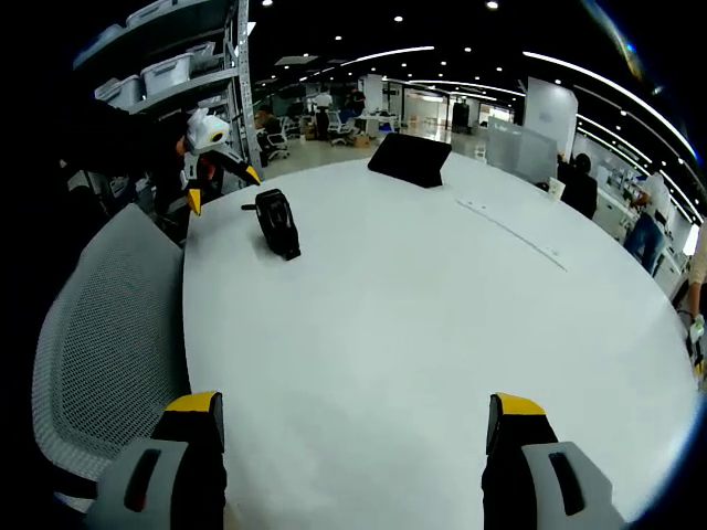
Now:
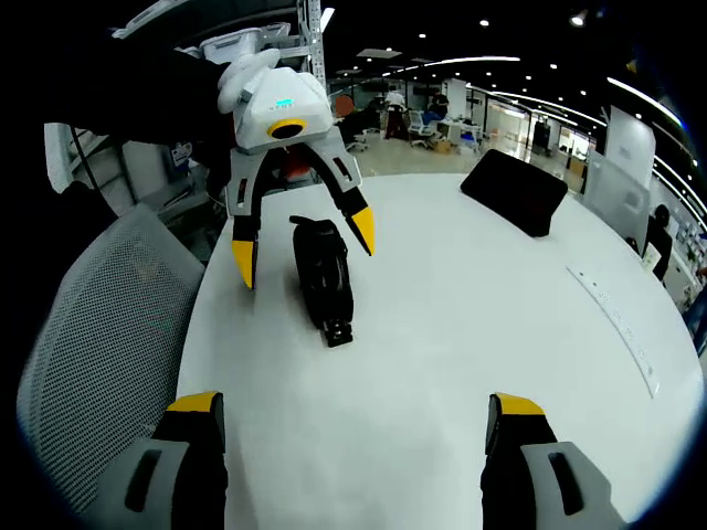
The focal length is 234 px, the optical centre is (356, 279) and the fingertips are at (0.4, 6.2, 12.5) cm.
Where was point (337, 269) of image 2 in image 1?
[285, 211]
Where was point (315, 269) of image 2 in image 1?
[272, 209]
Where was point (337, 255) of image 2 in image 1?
[284, 203]
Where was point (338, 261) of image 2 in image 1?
[287, 206]
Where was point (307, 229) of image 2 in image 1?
[265, 194]
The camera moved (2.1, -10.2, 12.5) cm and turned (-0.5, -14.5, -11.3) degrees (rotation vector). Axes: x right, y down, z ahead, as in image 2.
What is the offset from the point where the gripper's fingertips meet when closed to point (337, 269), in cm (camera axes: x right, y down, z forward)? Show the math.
Match in image 1: (285, 211)
Lens distortion: too large to triangulate
Depth by eye ≈ 20.4 cm
Right of the camera = (x − centre x) × depth / focal length = (337 − 356) × 20.4 / 234 = -1.7 cm
Down from the camera = (y − centre y) × depth / focal length = (269 − 279) × 20.4 / 234 = -0.9 cm
From the fingertips = (right, down, depth) − fingertips = (-1.7, -0.9, 20.4) − (0.4, 6.2, 12.5) = (-2.1, -7.1, 7.9) cm
Between the fingers? no
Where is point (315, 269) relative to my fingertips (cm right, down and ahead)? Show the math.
Match in image 1: (272, 209)
Lens distortion: too large to triangulate
Depth by eye ≈ 20.5 cm
Right of the camera = (x − centre x) × depth / focal length = (315 − 356) × 20.5 / 234 = -3.6 cm
Down from the camera = (y − centre y) × depth / focal length = (269 − 279) × 20.5 / 234 = -0.9 cm
From the fingertips = (right, down, depth) − fingertips = (-3.6, -0.9, 20.5) − (0.4, 6.2, 12.5) = (-4.0, -7.1, 8.0) cm
Between the fingers? no
